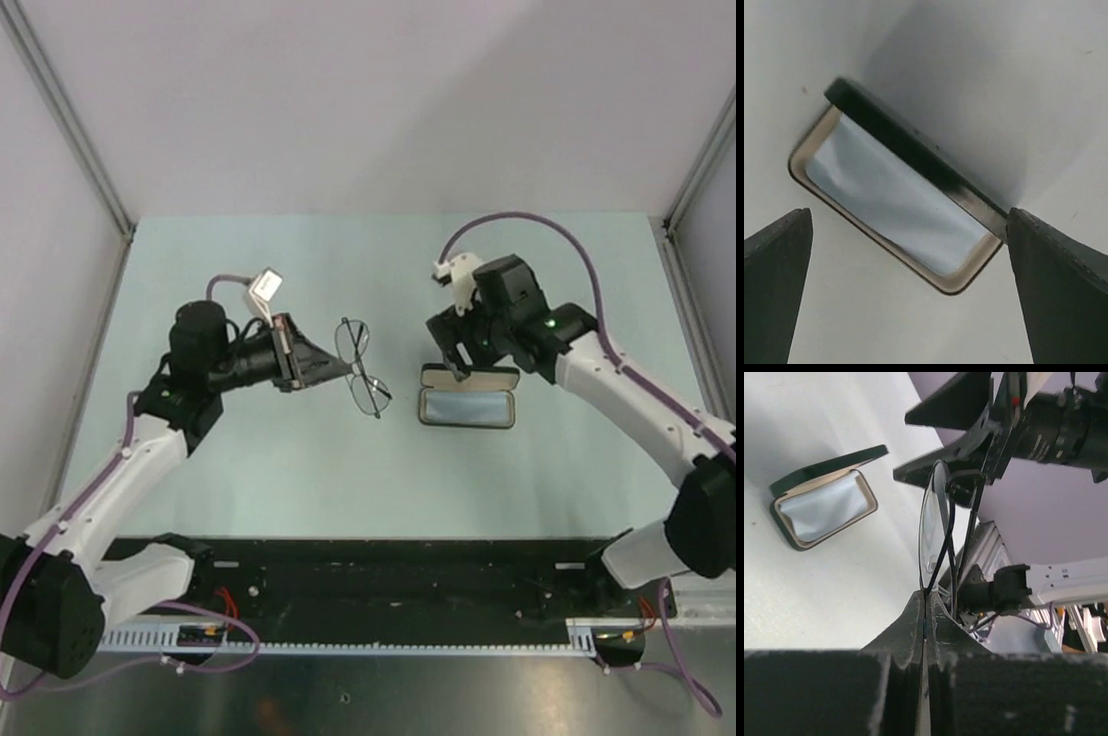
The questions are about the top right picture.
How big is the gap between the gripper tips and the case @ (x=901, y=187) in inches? approximately 6 inches
